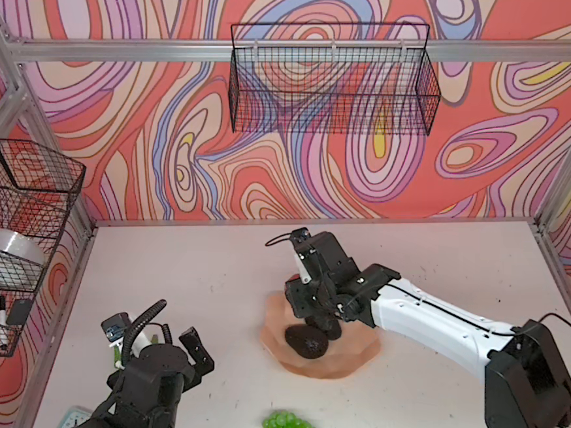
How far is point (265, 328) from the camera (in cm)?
98.2
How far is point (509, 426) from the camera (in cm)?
52.9
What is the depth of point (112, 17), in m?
0.889
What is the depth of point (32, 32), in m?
0.900
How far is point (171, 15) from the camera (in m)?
0.892
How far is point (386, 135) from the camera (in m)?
1.110
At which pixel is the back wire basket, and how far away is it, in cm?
(362, 79), 100.0 cm
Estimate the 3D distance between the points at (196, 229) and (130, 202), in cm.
17.8
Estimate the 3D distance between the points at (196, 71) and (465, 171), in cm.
67.1
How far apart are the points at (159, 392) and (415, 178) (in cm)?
86.8
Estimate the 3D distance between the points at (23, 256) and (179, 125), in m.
0.481
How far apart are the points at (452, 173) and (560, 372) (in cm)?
73.6
